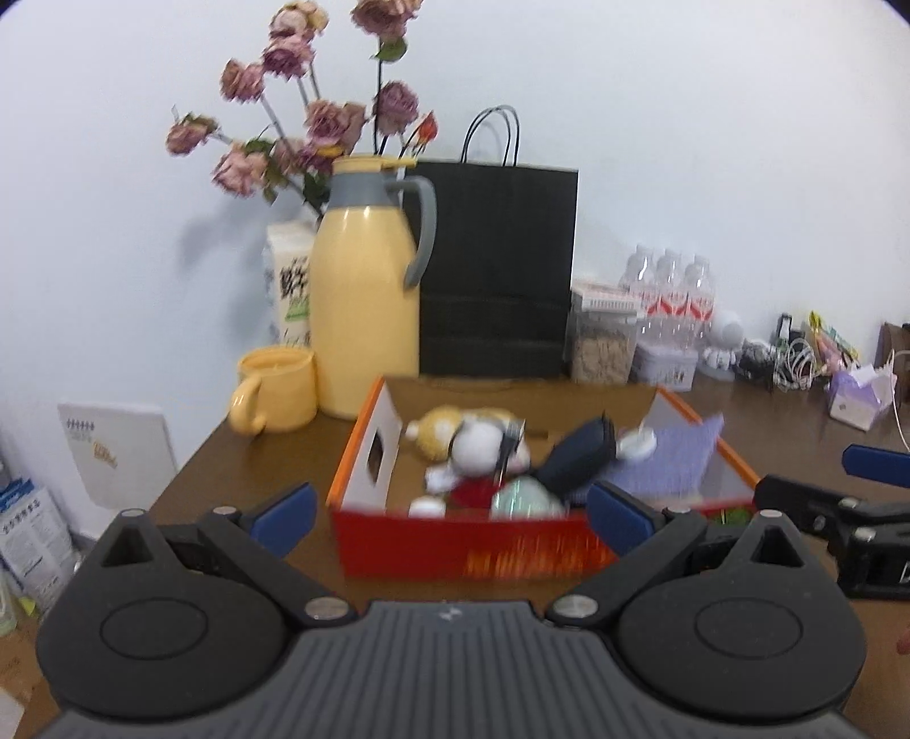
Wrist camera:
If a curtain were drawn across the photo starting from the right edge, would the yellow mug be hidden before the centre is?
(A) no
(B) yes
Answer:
(A)
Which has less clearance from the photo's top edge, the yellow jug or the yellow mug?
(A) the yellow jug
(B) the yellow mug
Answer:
(A)
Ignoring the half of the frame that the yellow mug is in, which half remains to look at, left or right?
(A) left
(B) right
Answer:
(B)
